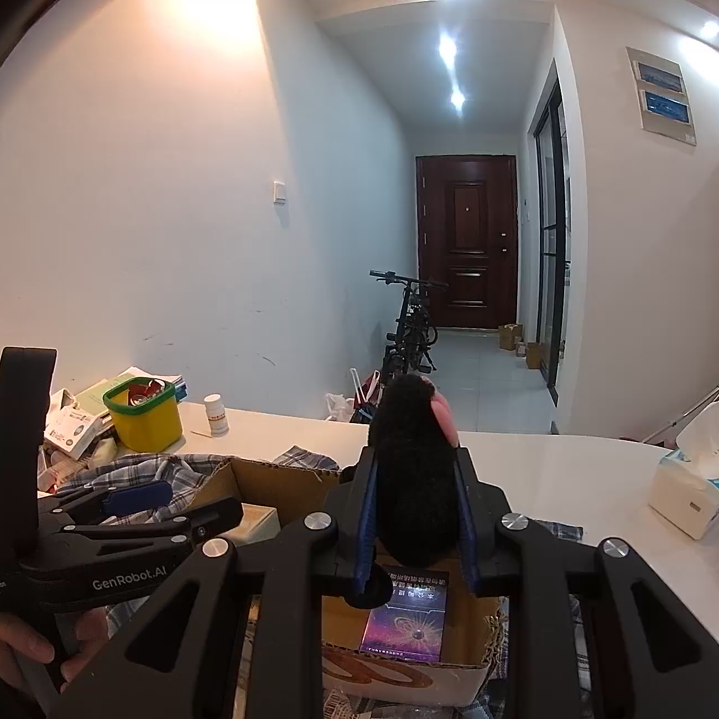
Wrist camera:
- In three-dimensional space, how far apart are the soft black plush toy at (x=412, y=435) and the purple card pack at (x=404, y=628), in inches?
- The distance is about 6.2 in.
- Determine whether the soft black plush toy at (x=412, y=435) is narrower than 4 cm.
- yes
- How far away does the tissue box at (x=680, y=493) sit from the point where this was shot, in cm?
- About 25.3 cm.
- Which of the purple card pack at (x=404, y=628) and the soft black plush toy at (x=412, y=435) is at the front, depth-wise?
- Going with the soft black plush toy.
